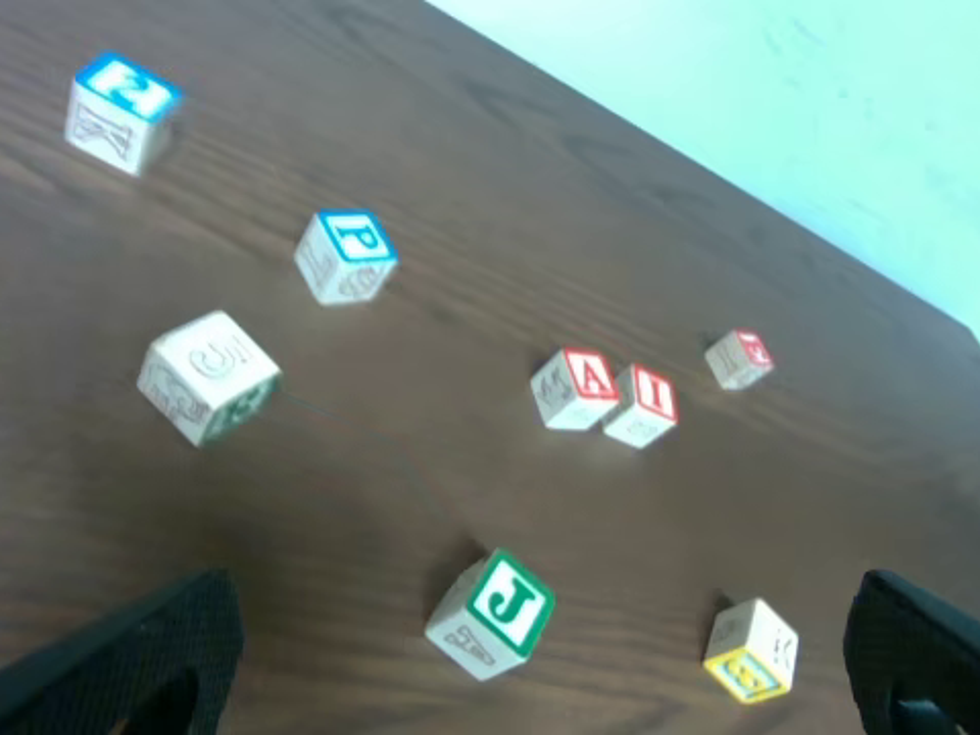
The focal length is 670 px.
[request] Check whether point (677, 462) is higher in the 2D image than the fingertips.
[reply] Yes.
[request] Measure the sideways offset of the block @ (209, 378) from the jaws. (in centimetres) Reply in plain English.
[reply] The side offset from the fingertips to the block @ (209, 378) works out to 10.8 cm left.
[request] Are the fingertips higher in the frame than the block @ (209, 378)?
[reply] No.
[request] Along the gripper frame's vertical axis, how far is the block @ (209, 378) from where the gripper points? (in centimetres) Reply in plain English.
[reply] The up/down move of the end effector in its own frame that lines it up with the block @ (209, 378) is 2.7 cm down.
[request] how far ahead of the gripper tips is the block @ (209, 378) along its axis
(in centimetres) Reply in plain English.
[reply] The forward offset of the block @ (209, 378) from the gripper's fingertips along the approach axis is 12.3 cm.
